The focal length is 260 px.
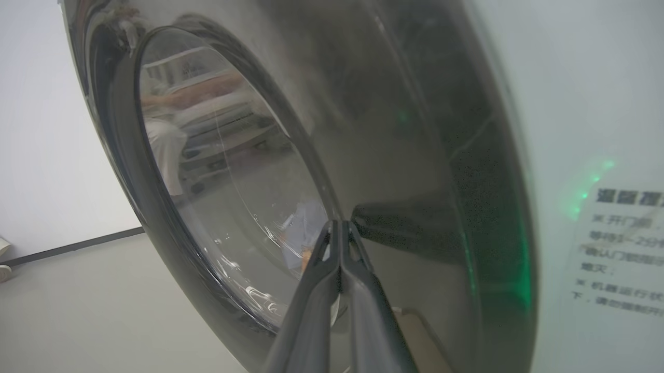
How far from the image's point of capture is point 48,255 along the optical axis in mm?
1435

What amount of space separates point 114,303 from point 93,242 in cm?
80.2

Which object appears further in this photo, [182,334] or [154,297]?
[154,297]

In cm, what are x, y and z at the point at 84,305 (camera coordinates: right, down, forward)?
(-94.8, 46.3, 93.3)

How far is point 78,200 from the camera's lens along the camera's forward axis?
1345mm

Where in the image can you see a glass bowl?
(223,171)

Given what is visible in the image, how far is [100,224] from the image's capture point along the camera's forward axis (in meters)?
1.411

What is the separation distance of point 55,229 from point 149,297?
1047 millimetres

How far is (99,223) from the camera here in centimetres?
140.8

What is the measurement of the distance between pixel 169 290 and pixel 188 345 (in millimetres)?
323

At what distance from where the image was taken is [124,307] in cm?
86.9

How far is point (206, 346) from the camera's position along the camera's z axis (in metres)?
0.653

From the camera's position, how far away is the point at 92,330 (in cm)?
79.3

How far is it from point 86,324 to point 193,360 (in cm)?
53.6

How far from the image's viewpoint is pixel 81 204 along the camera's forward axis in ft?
4.455

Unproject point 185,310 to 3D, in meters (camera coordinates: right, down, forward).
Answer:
(-0.458, 0.397, 0.793)
